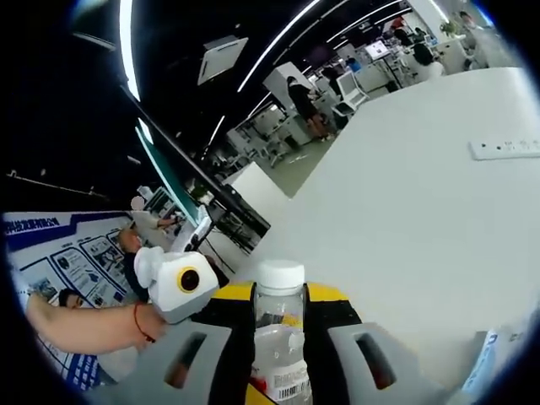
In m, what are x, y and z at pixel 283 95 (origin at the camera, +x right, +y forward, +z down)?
(0.149, 4.445, -3.157)

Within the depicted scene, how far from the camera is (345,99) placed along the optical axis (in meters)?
2.007

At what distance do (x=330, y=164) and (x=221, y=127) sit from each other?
17.757 ft

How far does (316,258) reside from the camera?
274 mm

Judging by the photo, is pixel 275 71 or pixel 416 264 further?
pixel 275 71

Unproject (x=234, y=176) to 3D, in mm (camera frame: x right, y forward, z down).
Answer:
(-522, 2066, -339)

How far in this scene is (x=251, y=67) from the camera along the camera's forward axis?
3.711 meters

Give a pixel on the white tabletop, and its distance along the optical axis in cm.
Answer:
(422,228), 16.9 cm

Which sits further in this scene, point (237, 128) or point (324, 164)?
point (237, 128)

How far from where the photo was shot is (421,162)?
234 millimetres

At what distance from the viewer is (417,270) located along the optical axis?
0.142 m

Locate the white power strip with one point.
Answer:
[506, 148]

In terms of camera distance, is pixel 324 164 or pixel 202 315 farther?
pixel 324 164

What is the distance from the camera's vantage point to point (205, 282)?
0.528 ft

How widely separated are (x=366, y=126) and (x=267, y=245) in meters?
0.488

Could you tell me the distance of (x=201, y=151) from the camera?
16.599 feet

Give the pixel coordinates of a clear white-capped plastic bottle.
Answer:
(279, 333)

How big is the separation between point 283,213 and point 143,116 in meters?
0.502

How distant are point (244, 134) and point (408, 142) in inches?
206.68

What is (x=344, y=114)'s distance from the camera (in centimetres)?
230.7
